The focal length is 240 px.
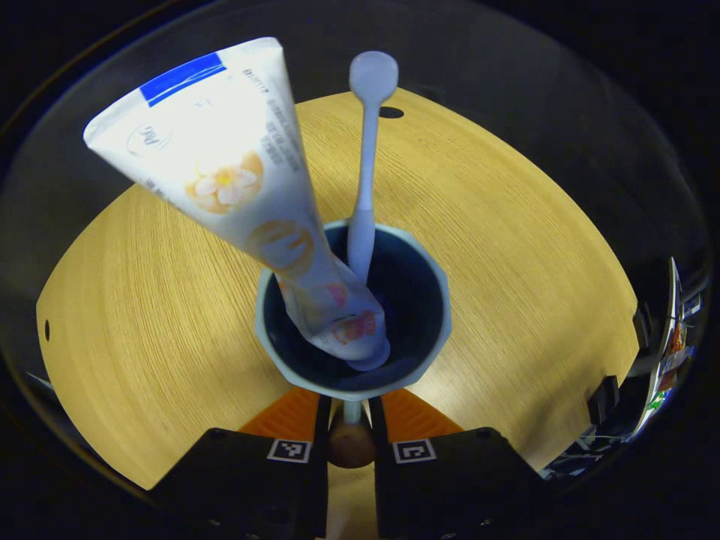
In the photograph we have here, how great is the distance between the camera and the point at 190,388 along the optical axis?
15.0 centimetres

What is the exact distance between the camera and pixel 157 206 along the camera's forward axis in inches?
9.68

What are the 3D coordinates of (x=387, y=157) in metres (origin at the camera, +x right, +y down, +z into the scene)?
(0.037, -0.163, 0.276)

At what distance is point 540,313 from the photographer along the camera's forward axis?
19.0 cm

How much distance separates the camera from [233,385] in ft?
0.52

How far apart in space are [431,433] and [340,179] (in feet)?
0.88

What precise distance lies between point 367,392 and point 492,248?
0.21 metres

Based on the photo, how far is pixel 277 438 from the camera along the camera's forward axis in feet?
0.20

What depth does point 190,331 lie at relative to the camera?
0.18m

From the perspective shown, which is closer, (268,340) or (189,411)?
(268,340)

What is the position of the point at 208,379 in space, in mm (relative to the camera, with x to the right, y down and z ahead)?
(-132, 109, 159)

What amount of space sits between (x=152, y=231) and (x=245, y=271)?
18.3cm

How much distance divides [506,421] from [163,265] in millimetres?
406

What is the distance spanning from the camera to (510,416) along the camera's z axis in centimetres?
14.8

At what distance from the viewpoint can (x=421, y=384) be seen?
0.17m

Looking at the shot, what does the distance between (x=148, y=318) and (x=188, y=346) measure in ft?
0.24

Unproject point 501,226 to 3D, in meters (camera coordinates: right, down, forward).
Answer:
(0.159, -0.056, 0.233)

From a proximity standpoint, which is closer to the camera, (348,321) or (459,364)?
(348,321)

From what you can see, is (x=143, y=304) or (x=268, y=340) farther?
(x=143, y=304)

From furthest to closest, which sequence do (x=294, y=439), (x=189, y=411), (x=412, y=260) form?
(x=189, y=411) > (x=412, y=260) > (x=294, y=439)

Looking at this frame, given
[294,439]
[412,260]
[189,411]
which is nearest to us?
[294,439]

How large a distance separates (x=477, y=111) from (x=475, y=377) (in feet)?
2.12

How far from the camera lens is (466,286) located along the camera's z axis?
0.667 feet
